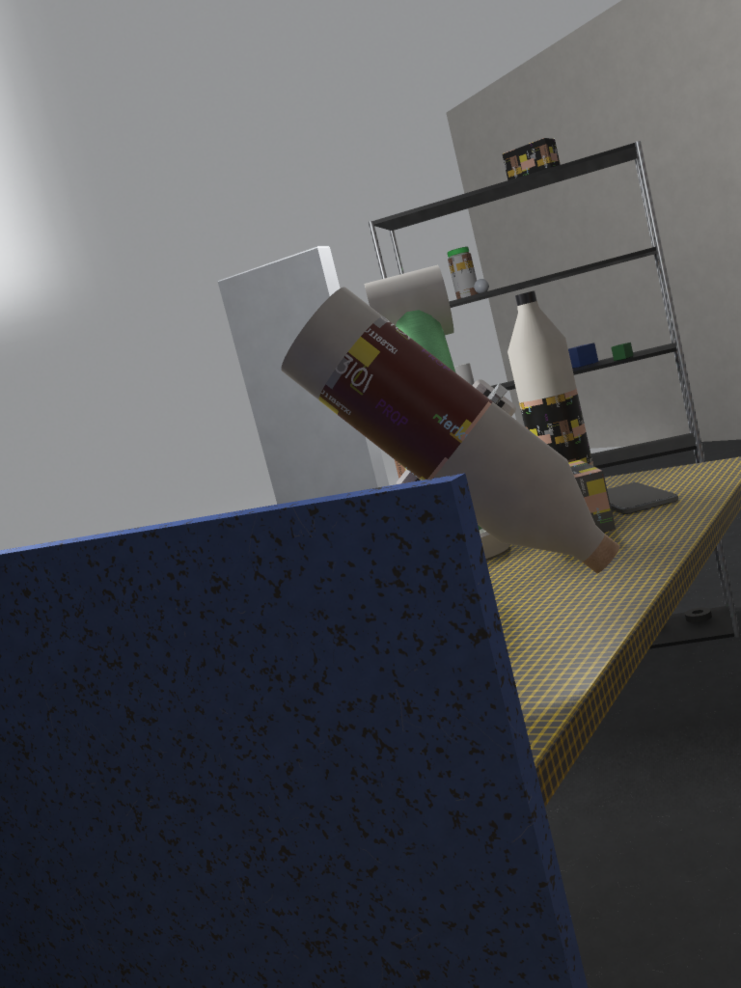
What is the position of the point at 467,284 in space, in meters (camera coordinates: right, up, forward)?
(0.271, 0.586, 2.627)

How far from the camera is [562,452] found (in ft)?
4.574

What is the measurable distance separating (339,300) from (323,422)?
2.331 metres

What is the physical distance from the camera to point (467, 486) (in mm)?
542

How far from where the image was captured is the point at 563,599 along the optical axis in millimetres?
918

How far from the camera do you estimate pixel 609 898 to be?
1525 mm

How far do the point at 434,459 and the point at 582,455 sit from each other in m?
0.704

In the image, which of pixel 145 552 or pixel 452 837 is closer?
pixel 452 837

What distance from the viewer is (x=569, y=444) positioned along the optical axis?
4.571ft

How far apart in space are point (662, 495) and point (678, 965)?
679 millimetres

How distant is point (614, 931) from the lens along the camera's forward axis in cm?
144.3

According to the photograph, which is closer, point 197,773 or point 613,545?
point 197,773

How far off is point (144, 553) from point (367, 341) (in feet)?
0.793

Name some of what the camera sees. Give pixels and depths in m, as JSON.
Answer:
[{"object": "bottle", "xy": [443, 428], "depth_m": 0.742}]

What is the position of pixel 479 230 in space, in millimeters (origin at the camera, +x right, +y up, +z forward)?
(778, 1892, 6747)

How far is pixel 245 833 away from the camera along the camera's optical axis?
2.228ft

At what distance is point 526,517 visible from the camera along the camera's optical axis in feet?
2.439
